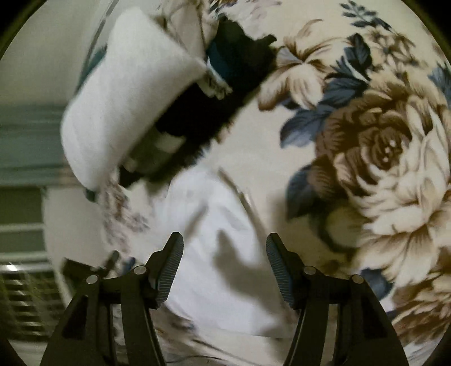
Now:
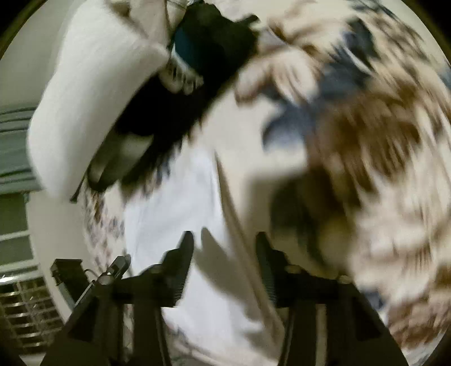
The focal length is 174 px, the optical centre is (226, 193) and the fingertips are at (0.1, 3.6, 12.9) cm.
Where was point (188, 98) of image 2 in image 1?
[219, 103]
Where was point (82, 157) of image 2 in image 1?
[120, 150]
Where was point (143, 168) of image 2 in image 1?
[171, 166]
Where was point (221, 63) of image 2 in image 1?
[246, 75]
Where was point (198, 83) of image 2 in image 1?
[227, 91]
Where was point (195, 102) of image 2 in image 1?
[224, 108]
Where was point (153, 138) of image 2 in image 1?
[186, 138]
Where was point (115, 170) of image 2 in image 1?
[146, 167]
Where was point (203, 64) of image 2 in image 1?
[232, 76]
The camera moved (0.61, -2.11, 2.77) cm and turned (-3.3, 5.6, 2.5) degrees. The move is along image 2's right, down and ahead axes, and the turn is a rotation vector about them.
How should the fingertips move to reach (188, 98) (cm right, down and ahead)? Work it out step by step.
Match in image 1: (219, 103)
Lens distortion: too large to triangulate
Depth ≈ 16.7 cm
Right of the camera ≈ -4.2 cm
Down from the camera ≈ -10.4 cm
Offset = (right, down, depth) − fingertips = (-4.2, -10.4, 16.7) − (0.1, 3.6, 12.9) = (-4.3, -14.0, 3.8) cm
If I closed now, would that point be between the fingertips? no
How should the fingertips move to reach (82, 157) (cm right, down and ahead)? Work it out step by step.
Match in image 1: (120, 150)
Lens distortion: too large to triangulate
Depth ≈ 14.3 cm
Right of the camera ≈ -16.3 cm
Down from the camera ≈ -4.1 cm
Offset = (right, down, depth) − fingertips = (-16.3, -4.1, 14.3) − (0.1, 3.6, 12.9) = (-16.4, -7.7, 1.4) cm
If I closed now, would that point be between the fingertips? no
